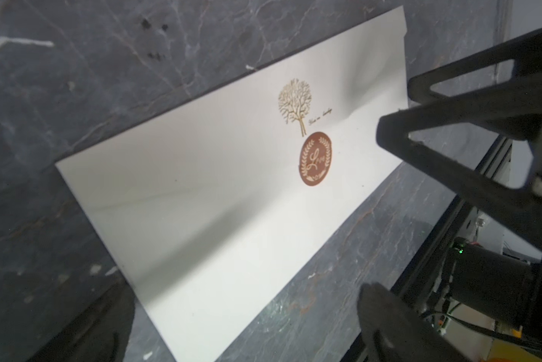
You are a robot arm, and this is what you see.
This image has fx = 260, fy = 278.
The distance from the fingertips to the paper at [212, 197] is 4 cm.
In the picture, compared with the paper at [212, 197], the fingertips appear lower.
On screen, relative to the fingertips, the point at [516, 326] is lower.
